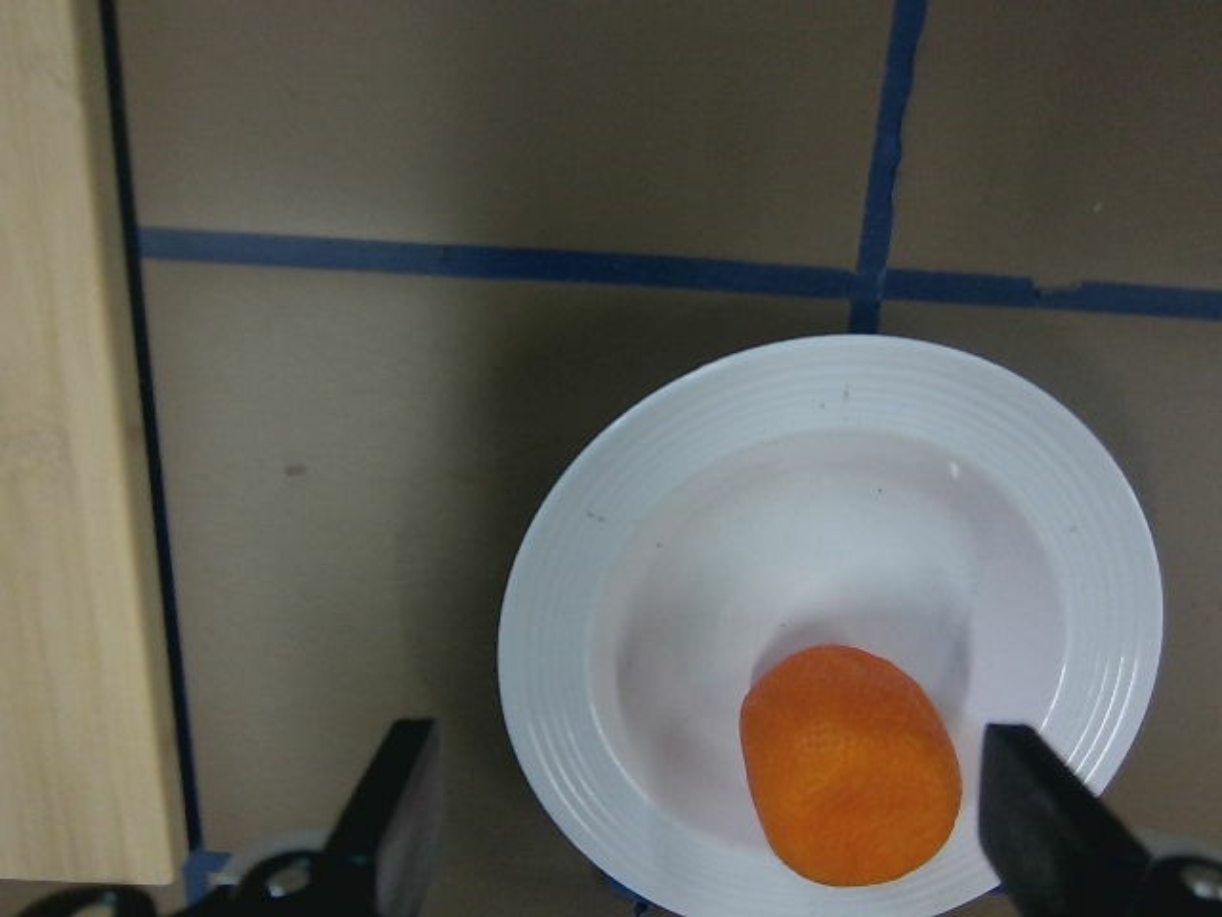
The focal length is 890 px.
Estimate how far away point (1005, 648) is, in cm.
31.6
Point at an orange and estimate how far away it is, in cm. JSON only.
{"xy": [854, 784], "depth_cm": 26.5}
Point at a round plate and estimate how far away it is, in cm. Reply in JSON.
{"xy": [881, 495], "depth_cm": 30.2}
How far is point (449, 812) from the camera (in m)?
0.351
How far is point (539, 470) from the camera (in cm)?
30.9
